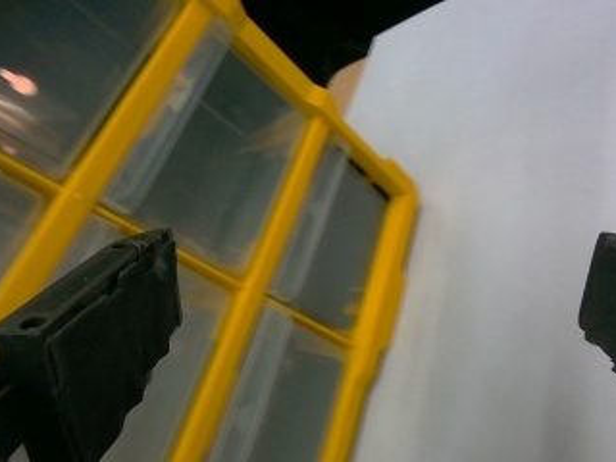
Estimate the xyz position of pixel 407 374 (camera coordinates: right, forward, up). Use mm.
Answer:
(65, 269, -94)

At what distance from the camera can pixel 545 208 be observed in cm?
25.5

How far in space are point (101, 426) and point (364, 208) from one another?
25.1 centimetres

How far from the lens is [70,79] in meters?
0.188

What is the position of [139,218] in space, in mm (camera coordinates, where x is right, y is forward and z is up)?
(-77, 197, 6)

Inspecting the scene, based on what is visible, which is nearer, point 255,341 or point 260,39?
point 255,341

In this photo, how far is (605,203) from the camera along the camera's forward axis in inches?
9.05

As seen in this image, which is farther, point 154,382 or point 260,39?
point 260,39

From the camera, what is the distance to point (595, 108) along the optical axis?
26.3 cm

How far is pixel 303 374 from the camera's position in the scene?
25.1 centimetres

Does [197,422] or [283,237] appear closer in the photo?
[197,422]

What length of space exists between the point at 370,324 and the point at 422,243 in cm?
7.8

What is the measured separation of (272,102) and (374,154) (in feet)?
0.272

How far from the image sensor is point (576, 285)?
8.65 inches

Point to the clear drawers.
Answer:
(224,162)

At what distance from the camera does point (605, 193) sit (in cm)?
23.3

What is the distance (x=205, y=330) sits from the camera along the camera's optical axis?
0.216m

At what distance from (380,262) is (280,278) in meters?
0.092
